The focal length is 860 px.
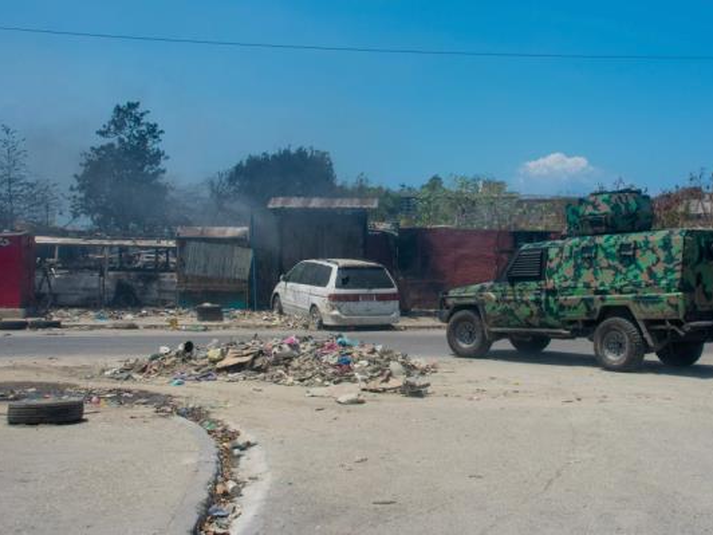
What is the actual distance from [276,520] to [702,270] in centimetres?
920

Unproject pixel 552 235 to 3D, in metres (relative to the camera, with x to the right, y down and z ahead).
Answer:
(6.02, -0.99, 26.18)

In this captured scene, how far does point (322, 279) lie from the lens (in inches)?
829

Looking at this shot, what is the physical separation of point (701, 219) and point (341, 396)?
22.3m

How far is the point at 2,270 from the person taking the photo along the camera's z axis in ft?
79.9

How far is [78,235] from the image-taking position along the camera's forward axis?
3250 cm

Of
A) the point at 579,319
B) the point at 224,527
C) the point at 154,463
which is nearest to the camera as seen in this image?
the point at 224,527

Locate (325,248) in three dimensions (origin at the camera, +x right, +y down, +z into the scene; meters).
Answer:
(-0.96, -0.57, 26.29)

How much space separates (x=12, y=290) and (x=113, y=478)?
19534mm

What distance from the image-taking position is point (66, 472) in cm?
660

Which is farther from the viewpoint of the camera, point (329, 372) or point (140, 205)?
point (140, 205)

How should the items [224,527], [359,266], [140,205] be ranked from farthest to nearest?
[140,205] → [359,266] → [224,527]

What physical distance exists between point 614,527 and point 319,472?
2465mm

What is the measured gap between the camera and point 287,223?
1030 inches

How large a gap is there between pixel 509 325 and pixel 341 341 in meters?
3.00

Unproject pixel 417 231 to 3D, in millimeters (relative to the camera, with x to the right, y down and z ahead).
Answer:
(1834, -1088, 25734)

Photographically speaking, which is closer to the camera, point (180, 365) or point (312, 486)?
point (312, 486)

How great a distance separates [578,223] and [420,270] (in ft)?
37.8

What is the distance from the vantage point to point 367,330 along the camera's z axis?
70.4 ft

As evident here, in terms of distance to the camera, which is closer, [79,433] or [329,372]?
[79,433]

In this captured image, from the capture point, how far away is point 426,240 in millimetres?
25790

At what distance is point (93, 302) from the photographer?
26.2 m

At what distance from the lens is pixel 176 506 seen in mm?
5729
